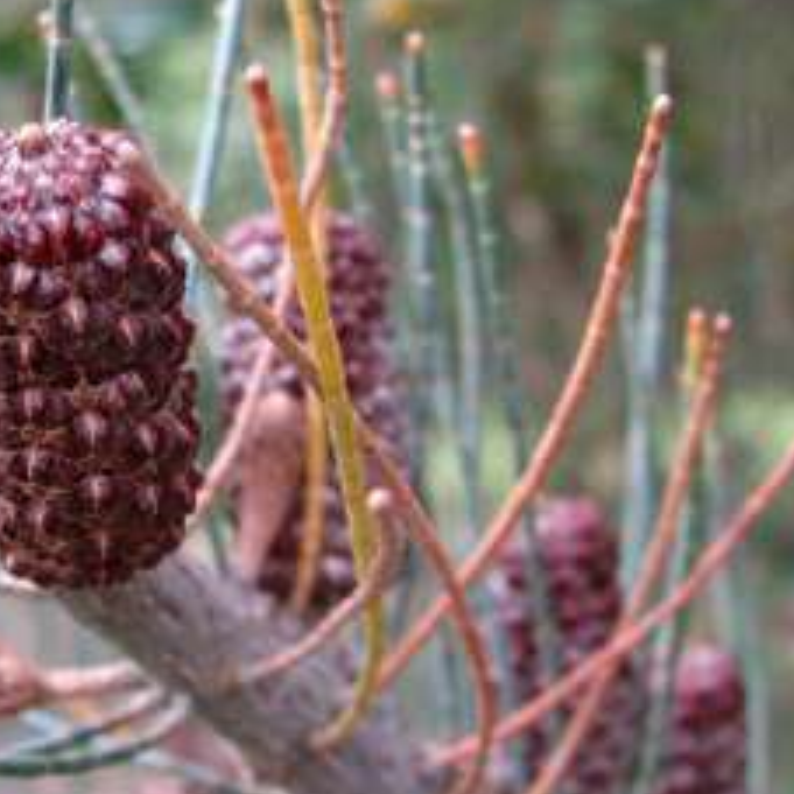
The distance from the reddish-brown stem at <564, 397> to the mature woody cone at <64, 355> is 33 mm.
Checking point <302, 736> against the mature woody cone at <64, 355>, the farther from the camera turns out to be point <302, 736>.
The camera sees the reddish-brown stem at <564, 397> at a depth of 162 mm.
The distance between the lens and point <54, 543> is 154 mm.
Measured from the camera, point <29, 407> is 149 mm away.
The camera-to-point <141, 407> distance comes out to 150 mm.
